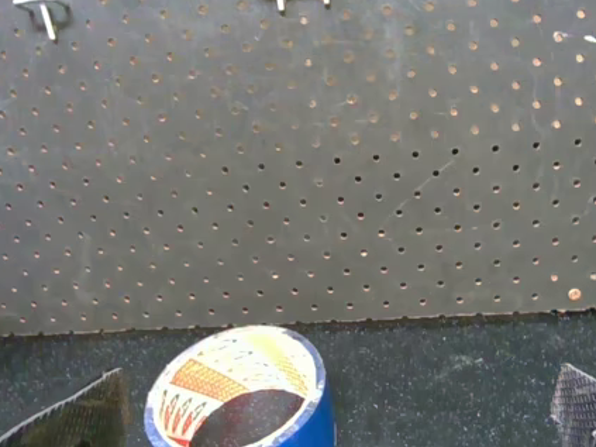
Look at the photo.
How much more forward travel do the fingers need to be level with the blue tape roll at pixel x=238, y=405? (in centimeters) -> 12.5 cm.
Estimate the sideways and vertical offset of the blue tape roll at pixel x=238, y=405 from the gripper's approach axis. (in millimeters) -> Left 66 mm, down 155 mm.
